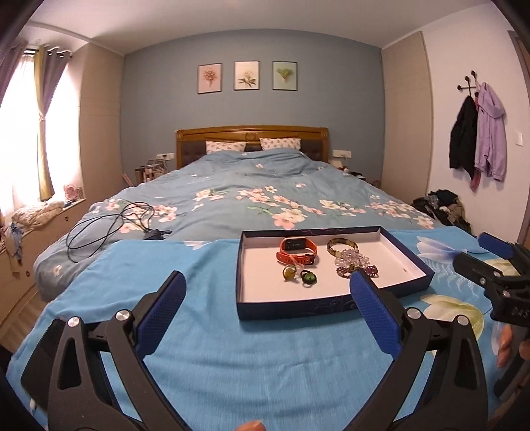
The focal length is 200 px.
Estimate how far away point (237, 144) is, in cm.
212.0
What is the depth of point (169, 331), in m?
0.189
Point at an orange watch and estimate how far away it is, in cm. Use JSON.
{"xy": [293, 243], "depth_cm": 36.7}
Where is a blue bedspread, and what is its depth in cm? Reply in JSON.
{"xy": [308, 373], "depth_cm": 15.0}
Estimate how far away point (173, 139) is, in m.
2.247
